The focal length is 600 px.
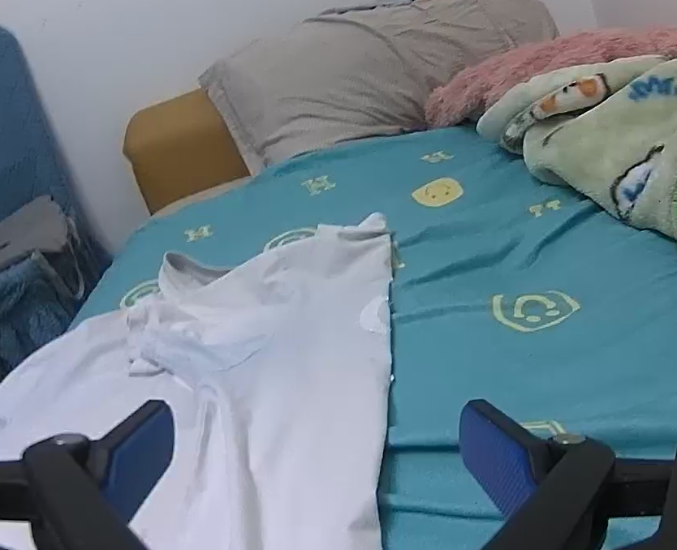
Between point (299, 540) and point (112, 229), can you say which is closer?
point (299, 540)

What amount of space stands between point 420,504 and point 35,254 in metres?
0.98

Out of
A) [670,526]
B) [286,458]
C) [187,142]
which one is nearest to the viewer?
[670,526]

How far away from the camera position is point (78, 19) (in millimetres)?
1193

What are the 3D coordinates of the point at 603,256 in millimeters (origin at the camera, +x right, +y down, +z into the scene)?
(253, -17, 538)

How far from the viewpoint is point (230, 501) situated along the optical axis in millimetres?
357

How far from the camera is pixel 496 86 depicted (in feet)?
2.82

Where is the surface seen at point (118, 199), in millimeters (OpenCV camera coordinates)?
(-529, -181, 1379)

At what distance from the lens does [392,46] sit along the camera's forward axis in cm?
105.7

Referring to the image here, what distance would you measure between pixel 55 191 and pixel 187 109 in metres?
0.42

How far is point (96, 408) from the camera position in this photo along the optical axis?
51.9 centimetres

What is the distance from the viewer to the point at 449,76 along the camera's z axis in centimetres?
106.1

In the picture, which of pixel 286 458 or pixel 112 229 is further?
pixel 112 229

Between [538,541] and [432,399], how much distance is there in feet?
1.23

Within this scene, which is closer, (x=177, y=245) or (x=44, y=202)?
(x=177, y=245)

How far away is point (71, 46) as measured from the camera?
1223 mm

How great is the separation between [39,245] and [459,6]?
950 millimetres

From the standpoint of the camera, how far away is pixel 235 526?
335 millimetres

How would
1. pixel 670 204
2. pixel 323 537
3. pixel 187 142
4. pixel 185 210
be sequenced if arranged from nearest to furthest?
pixel 323 537
pixel 670 204
pixel 185 210
pixel 187 142

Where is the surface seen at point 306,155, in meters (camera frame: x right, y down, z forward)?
(-0.055, -0.206, 1.027)

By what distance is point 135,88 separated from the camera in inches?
49.92

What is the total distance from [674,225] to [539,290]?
5.50 inches

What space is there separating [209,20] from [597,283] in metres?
1.03
